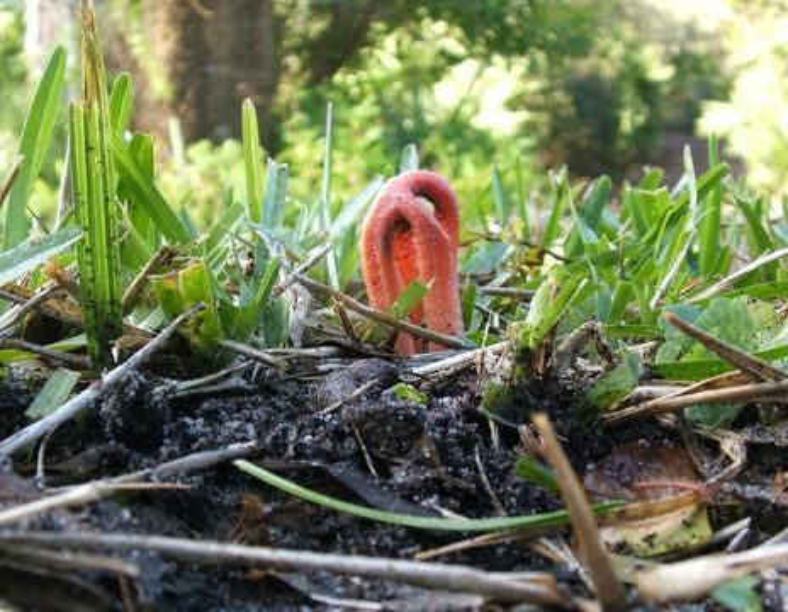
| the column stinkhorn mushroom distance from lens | 50 centimeters. |
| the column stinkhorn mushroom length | 6 centimeters. |
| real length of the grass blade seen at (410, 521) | 10 centimeters. |
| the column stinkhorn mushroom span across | 3 centimeters. |
